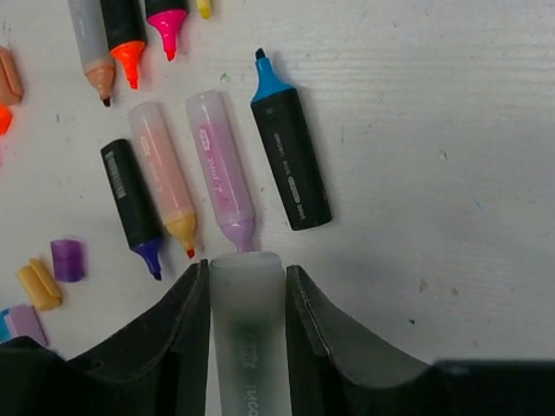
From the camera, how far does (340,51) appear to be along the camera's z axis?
242mm

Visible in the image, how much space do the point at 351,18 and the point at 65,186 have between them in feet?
0.822

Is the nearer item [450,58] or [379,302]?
[450,58]

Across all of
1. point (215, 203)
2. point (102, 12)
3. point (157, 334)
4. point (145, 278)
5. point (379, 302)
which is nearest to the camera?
point (157, 334)

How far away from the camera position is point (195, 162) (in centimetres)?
29.8

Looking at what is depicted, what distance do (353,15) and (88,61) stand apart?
0.180 meters

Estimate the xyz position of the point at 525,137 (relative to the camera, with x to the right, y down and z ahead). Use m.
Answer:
(0.107, -0.031, 0.209)

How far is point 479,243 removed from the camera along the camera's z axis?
0.740 ft

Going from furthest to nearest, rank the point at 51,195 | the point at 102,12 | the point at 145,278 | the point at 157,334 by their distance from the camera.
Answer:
the point at 51,195 > the point at 145,278 > the point at 102,12 > the point at 157,334

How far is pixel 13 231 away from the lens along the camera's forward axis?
0.408m

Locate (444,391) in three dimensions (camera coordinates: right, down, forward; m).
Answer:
(0.013, 0.015, 0.039)

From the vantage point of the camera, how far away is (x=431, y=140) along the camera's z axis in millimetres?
228

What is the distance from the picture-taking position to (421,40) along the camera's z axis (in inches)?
8.77

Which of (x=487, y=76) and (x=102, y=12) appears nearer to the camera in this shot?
(x=487, y=76)

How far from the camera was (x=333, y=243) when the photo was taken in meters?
0.262

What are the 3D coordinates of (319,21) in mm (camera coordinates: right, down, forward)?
(22, -96, 245)

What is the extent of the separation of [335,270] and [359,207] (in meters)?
0.038

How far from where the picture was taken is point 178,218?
0.968 feet

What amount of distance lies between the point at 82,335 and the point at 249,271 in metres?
0.293

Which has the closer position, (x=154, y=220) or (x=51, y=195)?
(x=154, y=220)

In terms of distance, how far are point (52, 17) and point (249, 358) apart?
0.313 metres

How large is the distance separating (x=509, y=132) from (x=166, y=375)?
0.194m

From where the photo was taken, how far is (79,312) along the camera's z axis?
38.0cm
